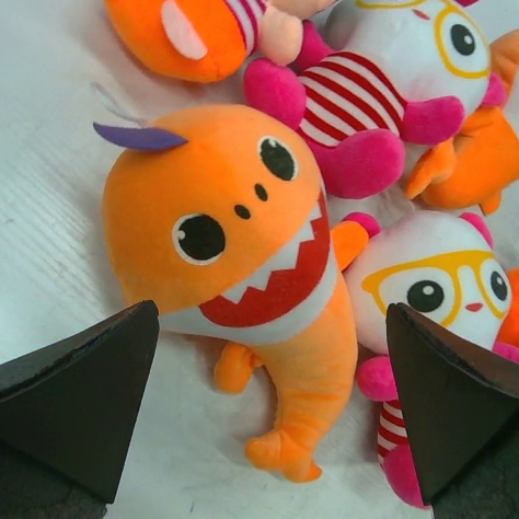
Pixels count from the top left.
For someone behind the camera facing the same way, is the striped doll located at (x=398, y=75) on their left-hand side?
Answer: no
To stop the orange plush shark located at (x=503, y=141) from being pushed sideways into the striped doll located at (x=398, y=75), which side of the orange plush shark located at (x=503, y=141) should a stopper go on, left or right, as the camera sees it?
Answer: left
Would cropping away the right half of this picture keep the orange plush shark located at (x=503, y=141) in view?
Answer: no
